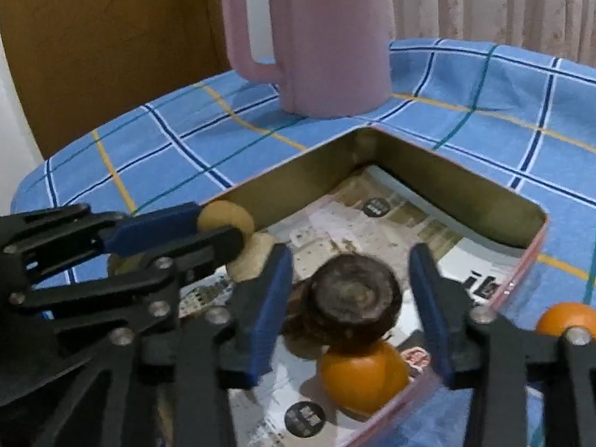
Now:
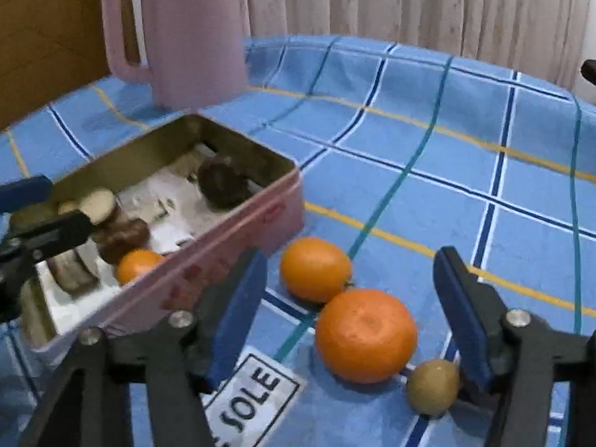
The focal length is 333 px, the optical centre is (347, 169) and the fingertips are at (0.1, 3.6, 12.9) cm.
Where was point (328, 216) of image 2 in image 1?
[549, 264]
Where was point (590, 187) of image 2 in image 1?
out of view
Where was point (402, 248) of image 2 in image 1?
out of view
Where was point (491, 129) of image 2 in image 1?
out of view
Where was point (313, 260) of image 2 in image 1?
[583, 324]
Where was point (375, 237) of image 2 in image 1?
out of view
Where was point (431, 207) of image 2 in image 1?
out of view
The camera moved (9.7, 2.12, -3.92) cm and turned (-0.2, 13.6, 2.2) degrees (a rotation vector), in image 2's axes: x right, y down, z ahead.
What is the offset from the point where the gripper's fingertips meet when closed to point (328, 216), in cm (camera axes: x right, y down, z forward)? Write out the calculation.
Same point in image 1: (549, 264)
Lens distortion: too large to triangulate
Depth by eye ≈ 23.4 cm
Right of the camera = (x - centre x) · depth / focal length = (328 - 347) · 23.4 / 333 = -1.3 cm
Down from the camera = (y - centre y) · depth / focal length = (216 - 169) · 23.4 / 333 = 3.3 cm
From the fingertips = (right, down, depth) - fingertips = (-1.3, 3.3, 23.4) - (0.1, 3.6, 12.9) = (-1.4, -0.3, 10.5) cm
Is that point where the fingertips would close? no
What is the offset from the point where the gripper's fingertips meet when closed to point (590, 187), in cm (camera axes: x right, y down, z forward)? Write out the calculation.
Same point in image 1: out of view, so can't triangulate
Depth by eye ≈ 25.6 cm
Right of the camera ≈ 23.4 cm
Down from the camera ≈ 1.8 cm
From the fingertips = (right, down, depth) - fingertips = (23.4, 1.8, 25.6) - (0.1, 3.6, 12.9) = (23.3, -1.8, 12.7) cm
Is that point where the fingertips would close? no
